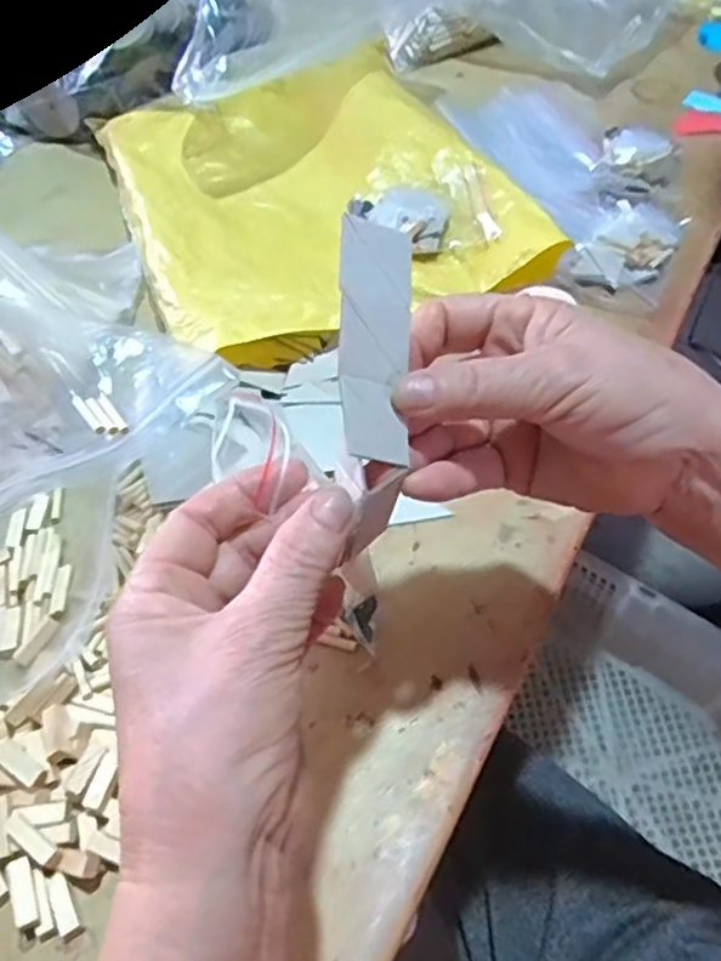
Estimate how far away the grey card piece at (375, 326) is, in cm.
25.7
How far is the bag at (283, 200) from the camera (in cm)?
56.9
